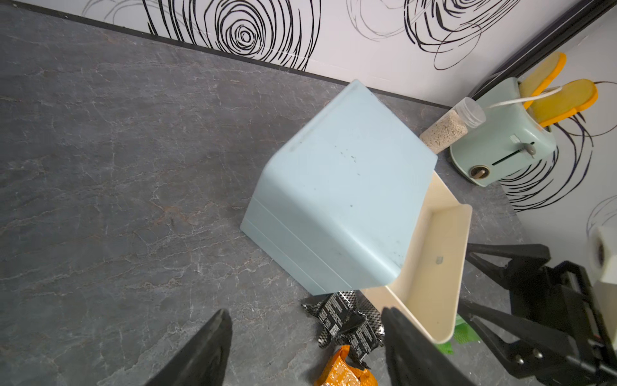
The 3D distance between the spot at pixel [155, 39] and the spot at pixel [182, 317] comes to 41.8 cm.
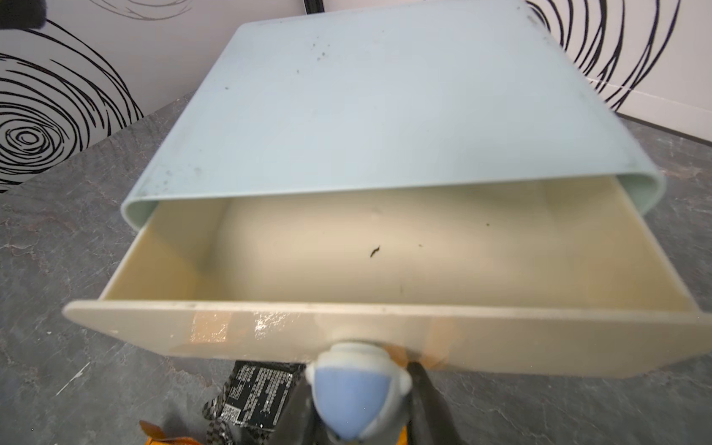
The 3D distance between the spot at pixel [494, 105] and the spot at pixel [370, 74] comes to 5.3 cm.
